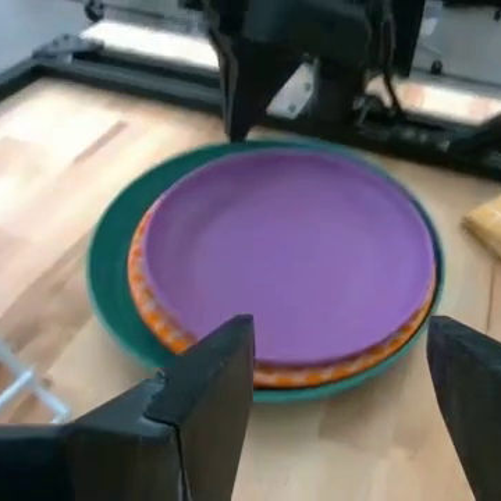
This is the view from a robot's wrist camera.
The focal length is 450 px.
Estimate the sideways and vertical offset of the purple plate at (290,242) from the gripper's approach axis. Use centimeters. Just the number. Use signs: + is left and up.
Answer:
2.0, -5.0
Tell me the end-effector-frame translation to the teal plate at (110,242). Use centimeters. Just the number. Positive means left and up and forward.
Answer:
14.7, -4.6, 20.6
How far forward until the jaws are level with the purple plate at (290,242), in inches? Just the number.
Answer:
8.6
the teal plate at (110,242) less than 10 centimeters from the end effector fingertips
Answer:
Nope.
